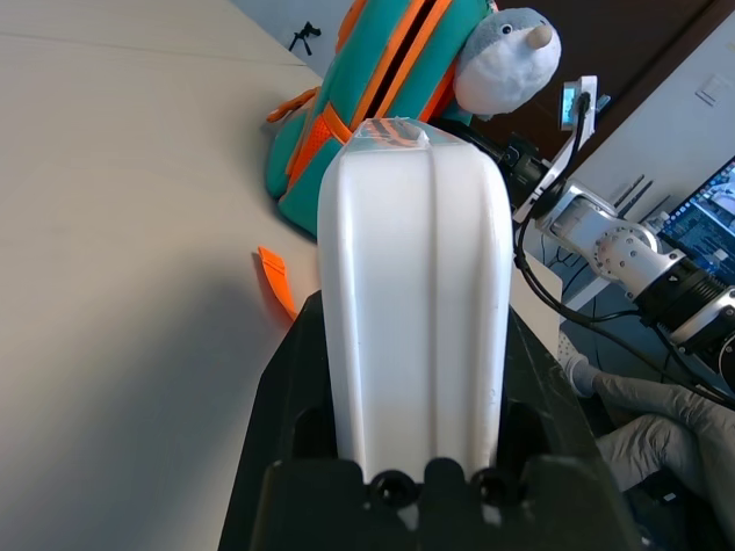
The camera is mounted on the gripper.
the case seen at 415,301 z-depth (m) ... 0.069
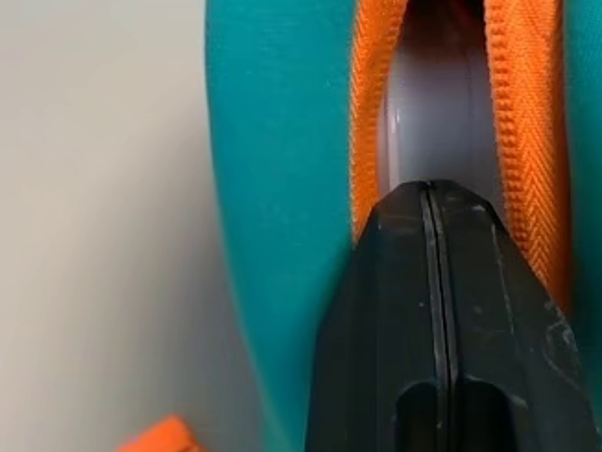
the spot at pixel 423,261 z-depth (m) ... 0.093
